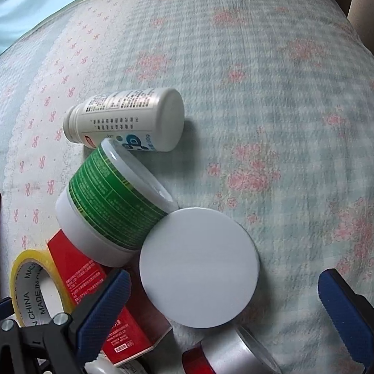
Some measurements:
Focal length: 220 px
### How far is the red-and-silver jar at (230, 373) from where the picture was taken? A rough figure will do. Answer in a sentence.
The depth of the red-and-silver jar at (230, 373) is 9 cm.

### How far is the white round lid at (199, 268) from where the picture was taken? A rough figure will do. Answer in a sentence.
The depth of the white round lid at (199, 268) is 11 cm.

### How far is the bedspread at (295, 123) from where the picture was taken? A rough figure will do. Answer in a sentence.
The depth of the bedspread at (295, 123) is 16 cm.

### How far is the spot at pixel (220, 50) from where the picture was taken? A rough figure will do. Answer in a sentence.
The depth of the spot at pixel (220, 50) is 20 cm.

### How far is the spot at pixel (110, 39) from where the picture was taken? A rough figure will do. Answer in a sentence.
The depth of the spot at pixel (110, 39) is 26 cm.

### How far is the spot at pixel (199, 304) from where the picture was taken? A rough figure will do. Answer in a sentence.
The depth of the spot at pixel (199, 304) is 11 cm.

